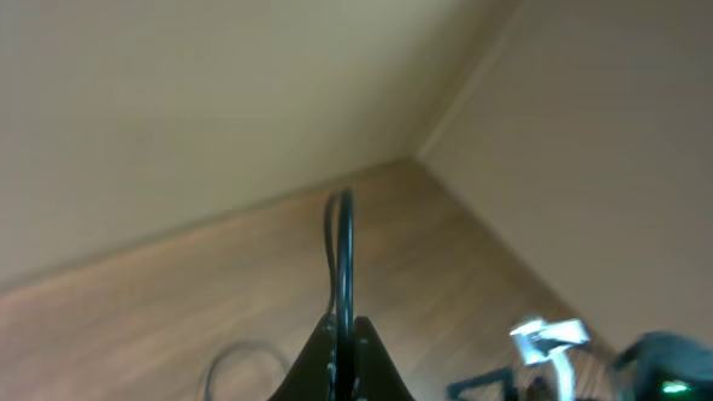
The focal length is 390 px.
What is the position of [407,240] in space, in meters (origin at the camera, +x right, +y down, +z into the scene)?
(0.105, 0.082, 0.810)

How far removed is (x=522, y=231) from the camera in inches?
35.29

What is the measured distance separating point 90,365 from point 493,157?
2.692 ft

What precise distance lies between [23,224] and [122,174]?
0.379 feet

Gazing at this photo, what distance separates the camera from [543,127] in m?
0.806

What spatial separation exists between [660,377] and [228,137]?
537 millimetres

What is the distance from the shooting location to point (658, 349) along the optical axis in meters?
0.317

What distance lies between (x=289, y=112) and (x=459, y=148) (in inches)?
19.37

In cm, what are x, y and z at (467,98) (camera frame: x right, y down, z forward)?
(25.4, -23.4, 89.6)

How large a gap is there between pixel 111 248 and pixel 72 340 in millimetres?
134

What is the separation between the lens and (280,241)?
678 mm

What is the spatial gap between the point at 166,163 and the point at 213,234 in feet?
0.529

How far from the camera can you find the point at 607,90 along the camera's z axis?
2.352 feet

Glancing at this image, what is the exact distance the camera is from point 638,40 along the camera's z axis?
2.195 ft

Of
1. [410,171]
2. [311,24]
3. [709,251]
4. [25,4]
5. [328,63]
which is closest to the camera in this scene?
[25,4]

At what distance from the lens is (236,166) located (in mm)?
616

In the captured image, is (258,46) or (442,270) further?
(442,270)

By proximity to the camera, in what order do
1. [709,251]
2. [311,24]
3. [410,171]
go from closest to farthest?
[311,24] → [709,251] → [410,171]

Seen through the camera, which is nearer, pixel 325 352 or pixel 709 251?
pixel 325 352

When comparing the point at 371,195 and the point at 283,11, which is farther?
the point at 371,195

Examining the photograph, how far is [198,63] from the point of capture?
431 millimetres

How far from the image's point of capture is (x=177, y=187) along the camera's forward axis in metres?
0.559

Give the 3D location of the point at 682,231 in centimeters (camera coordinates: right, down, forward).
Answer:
(58.0, 5.6, 70.0)
